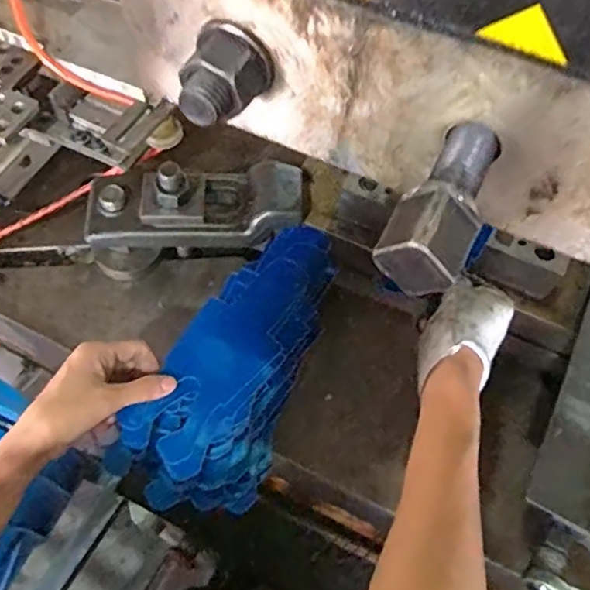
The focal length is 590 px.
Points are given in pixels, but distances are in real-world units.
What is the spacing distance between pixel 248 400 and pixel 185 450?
0.060 metres

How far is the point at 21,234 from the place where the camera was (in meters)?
0.627

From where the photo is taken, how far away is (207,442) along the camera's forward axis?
1.463ft

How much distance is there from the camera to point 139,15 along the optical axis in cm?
31.6

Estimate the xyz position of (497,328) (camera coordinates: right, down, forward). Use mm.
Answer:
(144, 24, 423)

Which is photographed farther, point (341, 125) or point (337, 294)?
point (337, 294)

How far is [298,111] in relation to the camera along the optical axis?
12.47 inches

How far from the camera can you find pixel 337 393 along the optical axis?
1.835 feet

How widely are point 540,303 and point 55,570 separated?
2.022ft

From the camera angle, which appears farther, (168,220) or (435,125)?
(168,220)

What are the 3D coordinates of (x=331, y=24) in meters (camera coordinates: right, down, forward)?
(0.016, -0.121, 0.263)

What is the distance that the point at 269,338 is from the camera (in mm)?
483

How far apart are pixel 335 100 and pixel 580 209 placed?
13.1cm

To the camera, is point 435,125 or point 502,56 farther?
point 435,125

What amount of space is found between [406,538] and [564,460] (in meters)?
0.180

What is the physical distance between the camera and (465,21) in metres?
0.238

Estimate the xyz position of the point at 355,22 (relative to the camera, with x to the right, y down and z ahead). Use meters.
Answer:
(0.026, -0.118, 0.256)

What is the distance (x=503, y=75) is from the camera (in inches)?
9.67

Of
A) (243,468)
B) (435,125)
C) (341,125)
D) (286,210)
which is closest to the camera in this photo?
(435,125)

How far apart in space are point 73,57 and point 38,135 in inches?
5.78

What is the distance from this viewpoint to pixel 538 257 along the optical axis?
0.493 metres

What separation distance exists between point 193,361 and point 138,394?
51mm

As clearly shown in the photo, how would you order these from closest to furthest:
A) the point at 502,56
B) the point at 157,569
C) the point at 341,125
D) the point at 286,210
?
the point at 502,56 → the point at 341,125 → the point at 286,210 → the point at 157,569
